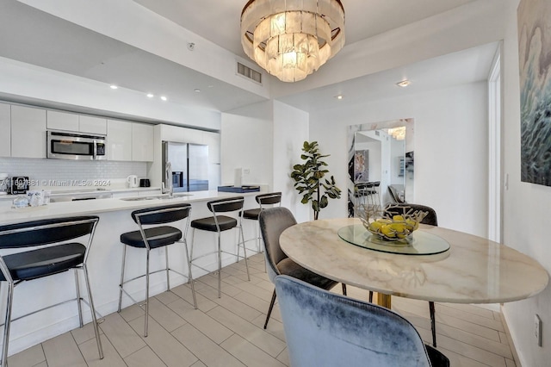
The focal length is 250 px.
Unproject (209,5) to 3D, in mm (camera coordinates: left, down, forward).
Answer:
(587, -1584, 2189)

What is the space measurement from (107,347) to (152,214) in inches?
37.5

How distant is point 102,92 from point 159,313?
144 inches

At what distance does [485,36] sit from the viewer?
212 centimetres

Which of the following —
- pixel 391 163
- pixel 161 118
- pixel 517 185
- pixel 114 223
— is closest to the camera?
pixel 517 185

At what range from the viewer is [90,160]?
14.0 feet

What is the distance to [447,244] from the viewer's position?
138cm

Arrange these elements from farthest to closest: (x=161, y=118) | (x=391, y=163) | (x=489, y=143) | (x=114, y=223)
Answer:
(x=161, y=118)
(x=391, y=163)
(x=489, y=143)
(x=114, y=223)

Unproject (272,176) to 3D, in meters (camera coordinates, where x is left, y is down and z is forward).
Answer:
(0.05, -0.11, 3.73)

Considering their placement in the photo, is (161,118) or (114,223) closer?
(114,223)

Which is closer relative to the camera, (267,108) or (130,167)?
(267,108)

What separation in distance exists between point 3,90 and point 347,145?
16.0 ft

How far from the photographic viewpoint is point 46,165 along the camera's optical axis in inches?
156

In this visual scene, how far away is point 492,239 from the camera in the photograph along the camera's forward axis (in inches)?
115

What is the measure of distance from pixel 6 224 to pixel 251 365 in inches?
66.4

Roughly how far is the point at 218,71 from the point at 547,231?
2993mm

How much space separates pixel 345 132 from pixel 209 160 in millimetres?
2970

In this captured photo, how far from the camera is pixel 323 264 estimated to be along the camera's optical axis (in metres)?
1.11

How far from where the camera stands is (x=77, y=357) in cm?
164

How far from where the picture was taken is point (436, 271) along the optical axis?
102cm

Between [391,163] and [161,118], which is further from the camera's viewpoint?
[161,118]

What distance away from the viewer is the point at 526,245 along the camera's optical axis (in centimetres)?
144

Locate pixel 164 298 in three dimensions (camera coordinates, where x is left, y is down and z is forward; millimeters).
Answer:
(1090, 1124, 2402)
